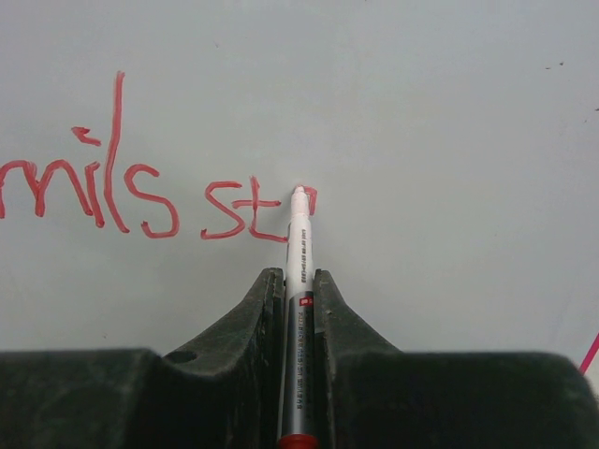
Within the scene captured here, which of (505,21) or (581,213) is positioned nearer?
(505,21)

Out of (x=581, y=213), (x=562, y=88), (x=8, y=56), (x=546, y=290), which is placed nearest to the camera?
(x=8, y=56)

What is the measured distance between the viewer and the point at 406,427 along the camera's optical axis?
0.117 ft

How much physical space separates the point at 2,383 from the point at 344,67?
0.172 metres

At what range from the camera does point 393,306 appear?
0.775 ft

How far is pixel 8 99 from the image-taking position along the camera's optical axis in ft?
0.569

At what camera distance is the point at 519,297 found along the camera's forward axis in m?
0.243

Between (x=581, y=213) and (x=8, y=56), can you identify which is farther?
(x=581, y=213)

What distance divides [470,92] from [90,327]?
0.231m

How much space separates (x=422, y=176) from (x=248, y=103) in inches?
3.65

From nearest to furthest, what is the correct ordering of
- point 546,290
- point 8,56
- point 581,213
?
point 8,56
point 581,213
point 546,290

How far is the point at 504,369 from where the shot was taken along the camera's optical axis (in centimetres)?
3.5

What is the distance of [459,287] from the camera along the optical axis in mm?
235

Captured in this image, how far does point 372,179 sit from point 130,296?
0.141m

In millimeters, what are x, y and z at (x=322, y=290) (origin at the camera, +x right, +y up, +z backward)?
(7, -20, -123)

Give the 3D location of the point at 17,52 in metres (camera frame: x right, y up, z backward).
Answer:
(-0.113, 0.069, -0.166)

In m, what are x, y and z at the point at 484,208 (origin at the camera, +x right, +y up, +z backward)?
(0.100, 0.009, -0.215)

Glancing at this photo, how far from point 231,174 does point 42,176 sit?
0.085 metres

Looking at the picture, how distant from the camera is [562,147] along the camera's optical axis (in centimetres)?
20.4

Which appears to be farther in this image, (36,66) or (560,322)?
(560,322)

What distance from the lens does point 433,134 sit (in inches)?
7.69

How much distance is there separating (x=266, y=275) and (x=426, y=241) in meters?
0.117

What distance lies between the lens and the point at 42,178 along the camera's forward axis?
0.618 ft
